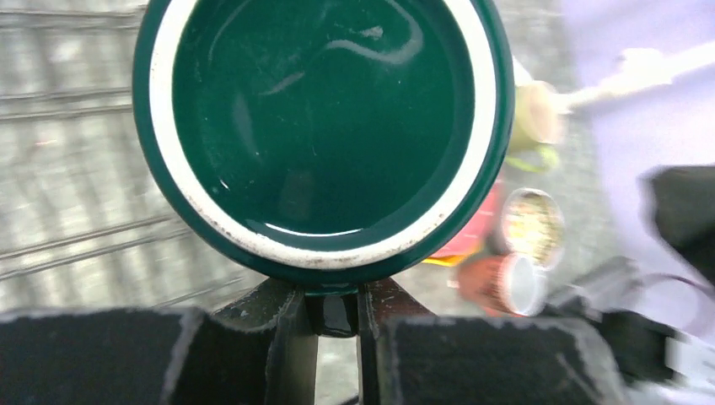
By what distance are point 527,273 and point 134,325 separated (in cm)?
45.4

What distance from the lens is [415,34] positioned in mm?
78

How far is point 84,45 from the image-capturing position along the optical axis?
1.011ft

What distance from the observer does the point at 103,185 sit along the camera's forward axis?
30.1 centimetres

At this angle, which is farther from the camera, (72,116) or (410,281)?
(410,281)

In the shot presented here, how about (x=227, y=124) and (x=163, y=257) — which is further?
(x=163, y=257)

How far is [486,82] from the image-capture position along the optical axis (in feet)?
0.241

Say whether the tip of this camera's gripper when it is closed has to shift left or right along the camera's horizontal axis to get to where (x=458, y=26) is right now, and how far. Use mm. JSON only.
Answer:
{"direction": "right", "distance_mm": 26}

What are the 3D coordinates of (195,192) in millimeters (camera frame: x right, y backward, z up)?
(-37, -83, 3)

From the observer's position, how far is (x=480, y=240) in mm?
512

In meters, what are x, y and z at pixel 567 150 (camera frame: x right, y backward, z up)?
(0.386, -0.661, 0.099)

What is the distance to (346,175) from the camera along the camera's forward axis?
86mm

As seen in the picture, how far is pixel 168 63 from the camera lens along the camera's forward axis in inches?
3.11

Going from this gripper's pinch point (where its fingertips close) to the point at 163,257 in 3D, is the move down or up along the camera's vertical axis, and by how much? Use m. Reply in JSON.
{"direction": "down", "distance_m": 0.029}

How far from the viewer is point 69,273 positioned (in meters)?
0.281

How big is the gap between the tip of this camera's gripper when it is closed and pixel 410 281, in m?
0.311

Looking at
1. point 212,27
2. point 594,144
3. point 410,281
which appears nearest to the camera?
point 212,27

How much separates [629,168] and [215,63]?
0.790 metres

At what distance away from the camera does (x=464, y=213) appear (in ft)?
0.260

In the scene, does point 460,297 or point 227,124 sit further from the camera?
point 460,297

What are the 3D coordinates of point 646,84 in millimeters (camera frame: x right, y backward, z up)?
(382, -474, 158)

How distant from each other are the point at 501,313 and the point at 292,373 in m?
0.424

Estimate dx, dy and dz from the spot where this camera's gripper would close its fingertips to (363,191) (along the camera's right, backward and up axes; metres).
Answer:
(0.008, 0.064, 0.021)

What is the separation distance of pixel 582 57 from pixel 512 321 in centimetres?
84.3

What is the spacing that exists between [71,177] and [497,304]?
0.433 meters

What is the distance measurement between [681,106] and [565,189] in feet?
0.711

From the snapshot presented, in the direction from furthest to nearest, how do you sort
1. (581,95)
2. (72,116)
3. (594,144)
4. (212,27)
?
(594,144)
(581,95)
(72,116)
(212,27)
